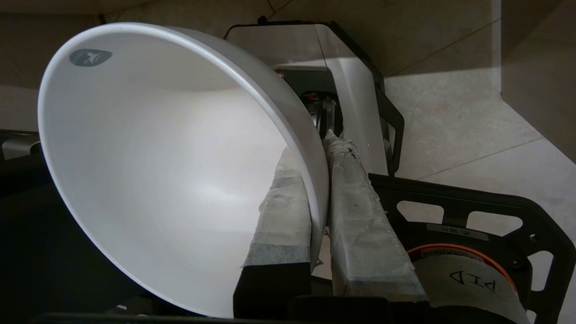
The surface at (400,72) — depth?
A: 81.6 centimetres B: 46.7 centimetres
A
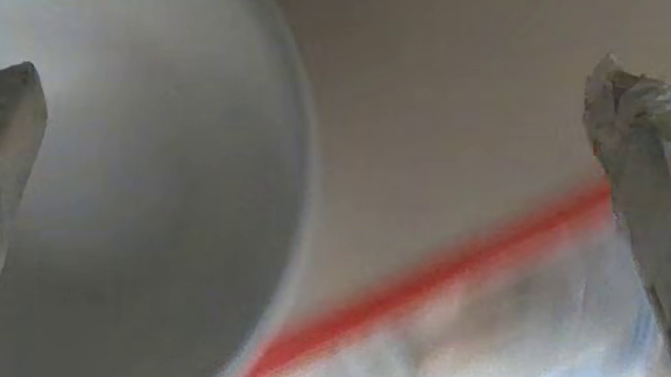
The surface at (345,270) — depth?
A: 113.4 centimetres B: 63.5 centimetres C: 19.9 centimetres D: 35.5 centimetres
D
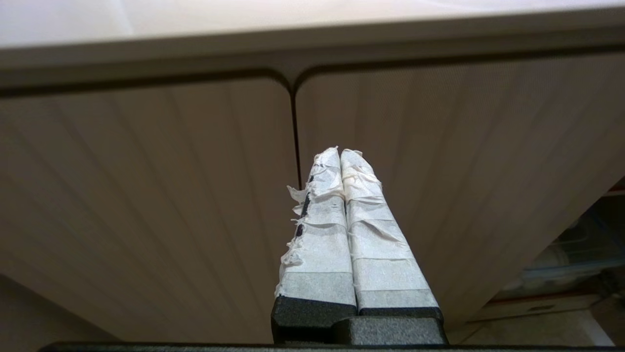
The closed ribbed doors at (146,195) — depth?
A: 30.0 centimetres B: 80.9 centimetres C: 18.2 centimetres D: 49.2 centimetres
A
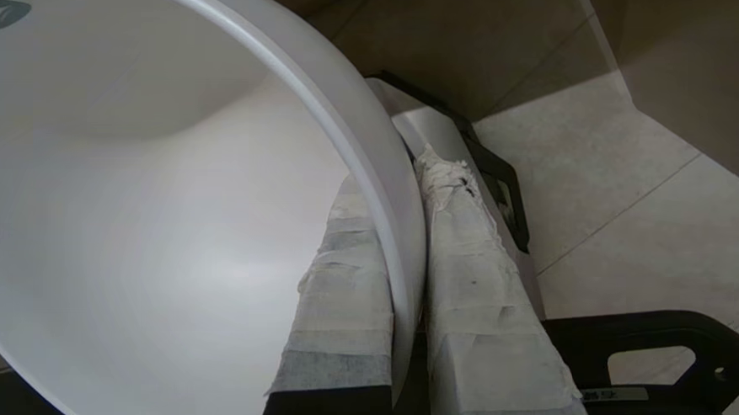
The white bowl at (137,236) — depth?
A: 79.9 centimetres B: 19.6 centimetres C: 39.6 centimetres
B
